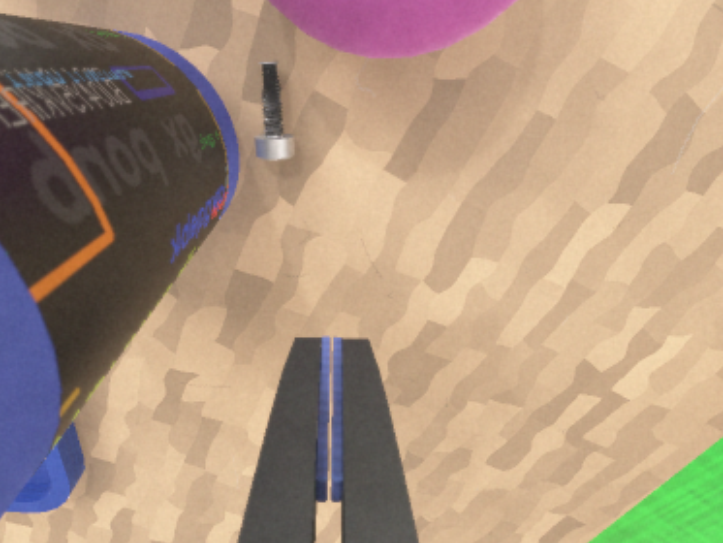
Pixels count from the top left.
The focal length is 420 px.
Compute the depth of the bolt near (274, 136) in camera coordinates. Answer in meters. 0.116 m
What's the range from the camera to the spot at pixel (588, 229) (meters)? 0.145 m
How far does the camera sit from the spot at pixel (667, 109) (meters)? 0.129 m
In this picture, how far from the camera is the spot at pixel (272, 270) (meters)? 0.145 m
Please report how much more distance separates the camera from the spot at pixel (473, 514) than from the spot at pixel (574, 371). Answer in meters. 0.039 m
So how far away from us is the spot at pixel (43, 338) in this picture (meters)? 0.040 m
